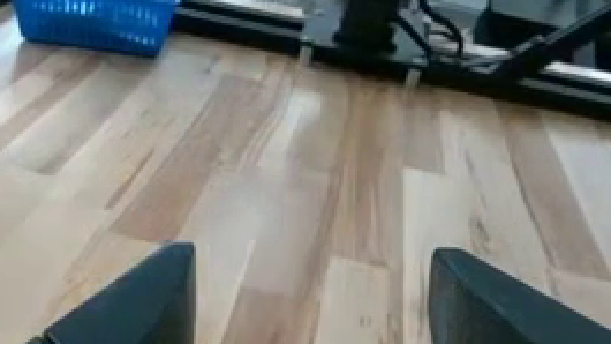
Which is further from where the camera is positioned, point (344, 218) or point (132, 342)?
point (344, 218)

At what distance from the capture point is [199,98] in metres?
0.627

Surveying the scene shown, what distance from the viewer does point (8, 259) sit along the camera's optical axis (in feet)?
1.257

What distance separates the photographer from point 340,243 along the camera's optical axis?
1.517 feet

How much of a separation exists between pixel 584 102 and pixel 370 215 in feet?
1.194

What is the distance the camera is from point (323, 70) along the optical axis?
74.9 cm

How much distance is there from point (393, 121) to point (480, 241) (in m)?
0.193

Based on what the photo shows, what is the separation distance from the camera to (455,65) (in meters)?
0.763

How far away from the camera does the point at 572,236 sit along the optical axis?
20.89 inches

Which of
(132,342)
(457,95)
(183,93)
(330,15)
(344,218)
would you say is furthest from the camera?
(330,15)

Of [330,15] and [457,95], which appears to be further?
[330,15]

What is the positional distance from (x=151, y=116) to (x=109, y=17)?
0.140 m

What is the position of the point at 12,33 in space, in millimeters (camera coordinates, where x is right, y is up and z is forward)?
(-274, 129, 678)

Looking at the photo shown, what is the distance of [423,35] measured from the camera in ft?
2.532

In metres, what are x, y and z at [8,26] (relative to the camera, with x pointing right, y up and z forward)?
(-0.285, 0.139, 0.695)

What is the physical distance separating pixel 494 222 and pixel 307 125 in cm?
17.4

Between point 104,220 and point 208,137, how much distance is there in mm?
148

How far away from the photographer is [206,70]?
27.12 inches

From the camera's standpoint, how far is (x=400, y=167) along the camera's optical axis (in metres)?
0.578

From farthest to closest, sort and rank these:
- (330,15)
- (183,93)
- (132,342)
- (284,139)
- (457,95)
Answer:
(330,15) > (457,95) > (183,93) > (284,139) > (132,342)

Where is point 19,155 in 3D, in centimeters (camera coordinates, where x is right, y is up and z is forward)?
(-19.0, 1.1, 48.3)

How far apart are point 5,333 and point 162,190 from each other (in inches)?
6.43

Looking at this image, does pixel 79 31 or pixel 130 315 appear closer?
pixel 130 315
